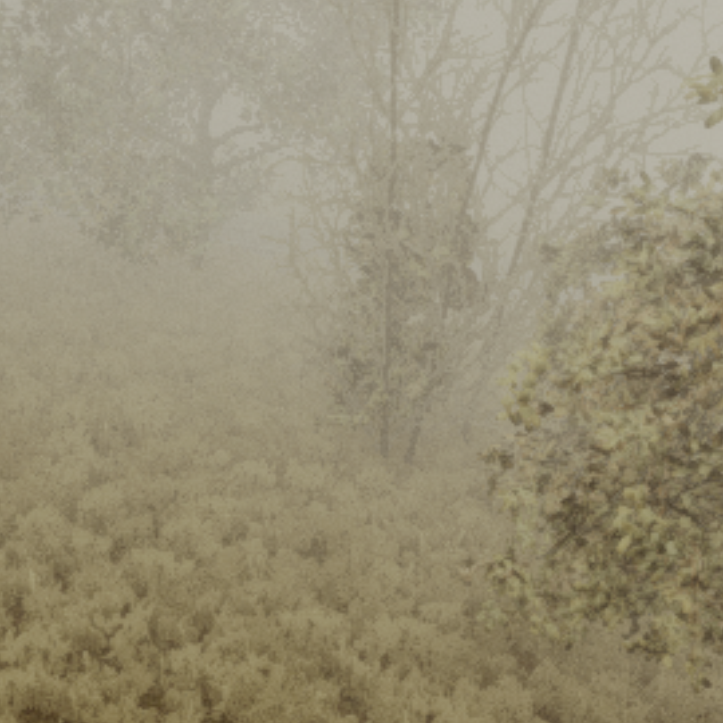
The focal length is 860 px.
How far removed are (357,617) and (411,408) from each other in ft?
15.9

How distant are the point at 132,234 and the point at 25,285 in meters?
2.53

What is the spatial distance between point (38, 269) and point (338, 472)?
11596mm

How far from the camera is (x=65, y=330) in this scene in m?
15.9

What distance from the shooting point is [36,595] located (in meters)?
7.61

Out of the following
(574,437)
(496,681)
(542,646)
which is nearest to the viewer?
(496,681)

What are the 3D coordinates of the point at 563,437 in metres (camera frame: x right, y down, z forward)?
(2.49, 1.05, 11.19)

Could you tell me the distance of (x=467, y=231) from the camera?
40.8ft

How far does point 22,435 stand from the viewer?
1075 cm

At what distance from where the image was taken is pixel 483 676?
819 cm

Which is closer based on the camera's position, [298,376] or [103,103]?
[298,376]

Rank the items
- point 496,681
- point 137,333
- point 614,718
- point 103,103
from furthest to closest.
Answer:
point 103,103, point 137,333, point 496,681, point 614,718

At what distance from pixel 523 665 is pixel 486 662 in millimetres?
733

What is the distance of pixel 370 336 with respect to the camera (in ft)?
38.7

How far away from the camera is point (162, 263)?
919 inches

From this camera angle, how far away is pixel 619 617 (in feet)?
23.5

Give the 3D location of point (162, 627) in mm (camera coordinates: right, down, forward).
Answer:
(-1946, 2608, 7888)

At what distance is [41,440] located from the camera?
11230mm

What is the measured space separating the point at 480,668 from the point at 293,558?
245cm

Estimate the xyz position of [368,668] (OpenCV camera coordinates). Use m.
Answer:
(0.06, 2.86, 7.66)

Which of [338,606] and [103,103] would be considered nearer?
[338,606]

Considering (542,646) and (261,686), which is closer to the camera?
(261,686)

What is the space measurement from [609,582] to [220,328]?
12178mm
